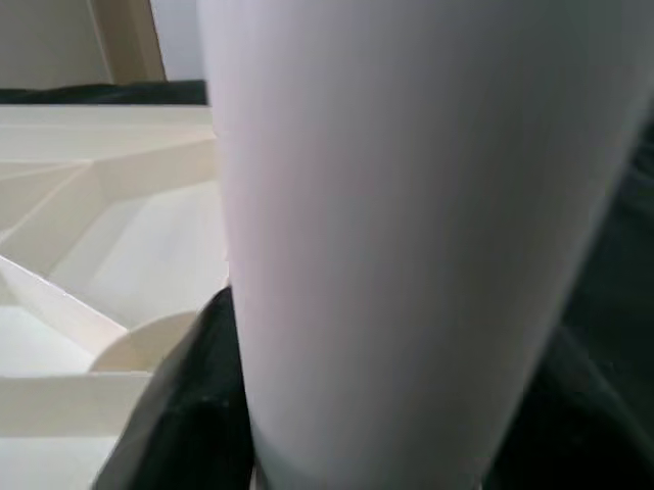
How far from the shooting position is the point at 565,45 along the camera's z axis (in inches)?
1.56

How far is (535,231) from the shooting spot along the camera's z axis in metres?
0.050

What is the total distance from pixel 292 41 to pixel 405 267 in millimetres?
29

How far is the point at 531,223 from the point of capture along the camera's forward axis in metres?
0.049

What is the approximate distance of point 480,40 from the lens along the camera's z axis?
0.131 feet

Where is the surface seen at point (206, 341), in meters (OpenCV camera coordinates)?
(-0.018, 0.015, 0.061)

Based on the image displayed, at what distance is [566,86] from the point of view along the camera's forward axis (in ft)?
0.136

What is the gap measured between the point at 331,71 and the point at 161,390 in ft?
0.153

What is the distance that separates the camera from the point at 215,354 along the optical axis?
0.196 ft

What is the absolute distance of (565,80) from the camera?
41mm

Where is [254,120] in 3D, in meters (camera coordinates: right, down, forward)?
(-0.009, -0.014, 0.049)

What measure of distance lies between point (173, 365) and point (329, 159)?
3.7 cm

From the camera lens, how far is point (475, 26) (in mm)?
39

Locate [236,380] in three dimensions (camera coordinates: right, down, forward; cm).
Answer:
(-1.3, 2.0, 5.8)

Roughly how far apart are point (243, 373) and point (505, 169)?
0.044 metres

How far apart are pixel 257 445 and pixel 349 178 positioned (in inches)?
1.66

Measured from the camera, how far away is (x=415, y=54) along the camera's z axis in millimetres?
41
